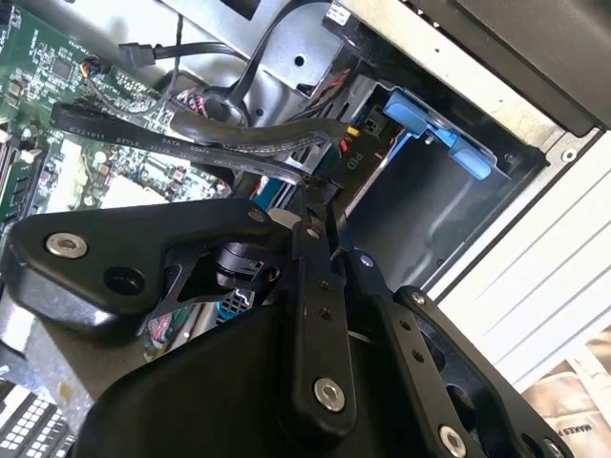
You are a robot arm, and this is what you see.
In this photo, of the spot at (382, 390) and the spot at (204, 261), the more distant one is the spot at (204, 261).
From the lens, the spot at (409, 50) is about 11.9 centimeters away.
In this image, the depth of the spot at (429, 118) is roughly 14.6 centimeters.
The distance between the lens and the spot at (594, 343) is 56.1 centimeters.
From where the picture was taken, the spot at (41, 85) is about 26.5 centimeters away.
